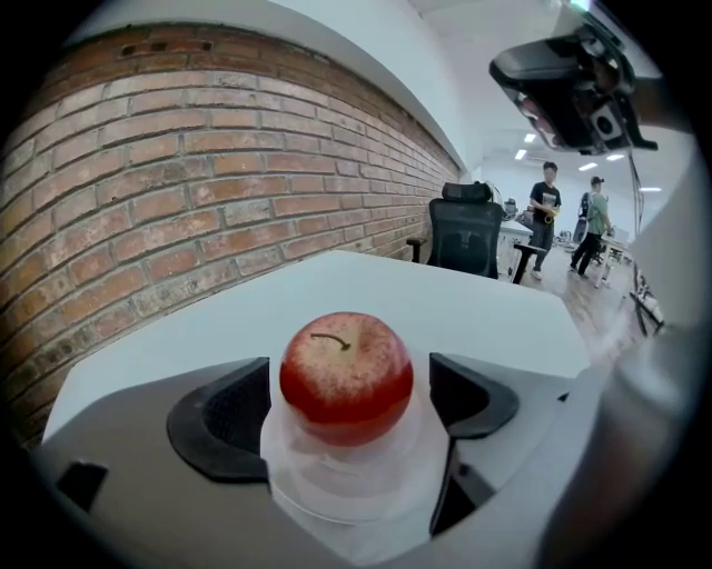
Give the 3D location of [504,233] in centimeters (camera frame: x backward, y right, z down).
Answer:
(-159.1, 182.8, -58.7)

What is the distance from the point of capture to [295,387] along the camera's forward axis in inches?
3.19

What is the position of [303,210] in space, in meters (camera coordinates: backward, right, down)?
(-0.425, -0.138, -0.195)

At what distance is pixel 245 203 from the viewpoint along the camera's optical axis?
1.022 ft

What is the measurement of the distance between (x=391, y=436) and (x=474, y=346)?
13.3cm

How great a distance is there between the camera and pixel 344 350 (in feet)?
0.300

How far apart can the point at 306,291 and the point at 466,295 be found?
280 millimetres

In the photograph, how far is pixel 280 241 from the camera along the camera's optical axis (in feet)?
1.308

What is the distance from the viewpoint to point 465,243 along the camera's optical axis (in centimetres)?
95.7

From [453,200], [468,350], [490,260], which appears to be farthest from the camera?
[453,200]

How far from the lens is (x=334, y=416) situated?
0.238 ft

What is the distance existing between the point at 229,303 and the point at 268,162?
0.329 meters

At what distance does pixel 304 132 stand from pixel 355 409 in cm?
56.9

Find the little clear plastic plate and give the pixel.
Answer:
(333, 503)

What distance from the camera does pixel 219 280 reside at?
1.001 ft

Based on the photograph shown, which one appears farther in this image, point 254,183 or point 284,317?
point 254,183

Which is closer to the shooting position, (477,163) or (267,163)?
(267,163)

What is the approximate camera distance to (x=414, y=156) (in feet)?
2.775
